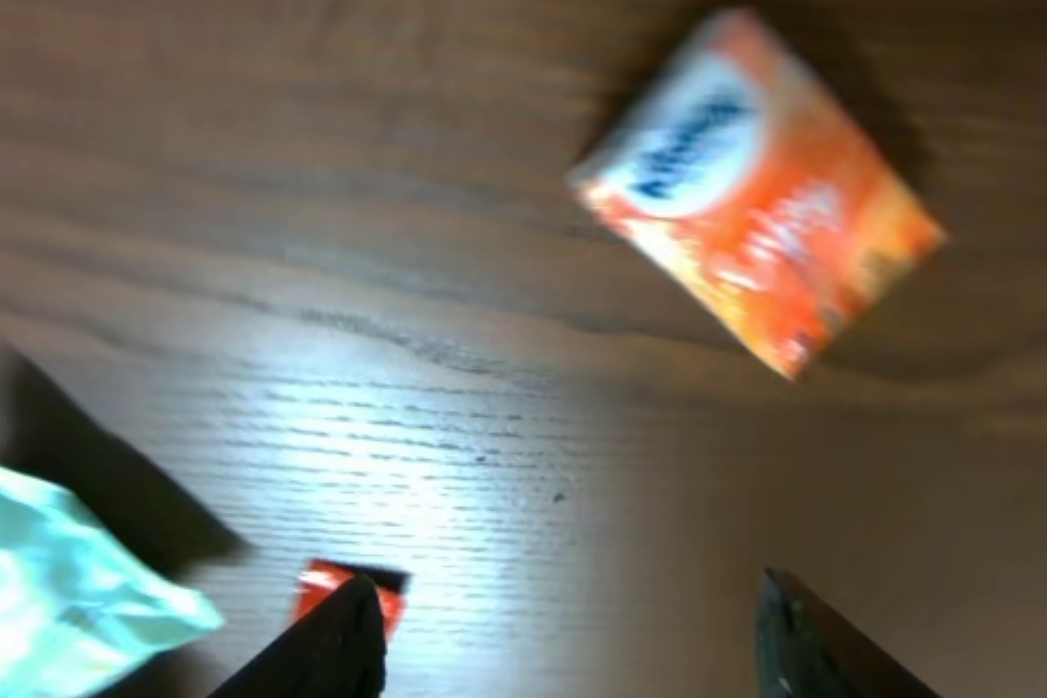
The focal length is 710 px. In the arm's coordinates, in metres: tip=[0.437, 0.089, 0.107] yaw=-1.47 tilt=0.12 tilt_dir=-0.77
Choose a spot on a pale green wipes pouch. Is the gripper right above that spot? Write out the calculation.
Pale green wipes pouch: at (20, 609)
Where the gripper would land: (523, 359)
Offset right in the image: about -0.141 m
Offset up in the image: about -0.061 m
Image right, in the arm's axes = (cos(yaw), sin(yaw)) = (cos(-1.47), sin(-1.47)) = (0.101, -0.995)
Image up, in the arm's axes = (-sin(yaw), cos(yaw)) = (0.995, 0.101)
Move = offset right * image right + offset up * image up = -0.141 * (0.101, -0.995) + (-0.061) * (0.995, 0.101) = (-0.075, 0.134) m
Target = tip + move = (0.437, 0.089) + (-0.075, 0.134) = (0.362, 0.223) m
Distance to move = sqrt((-0.075)^2 + 0.134^2) = 0.154 m
Lined up (within 0.02 m)? 0.154 >= 0.02, so no
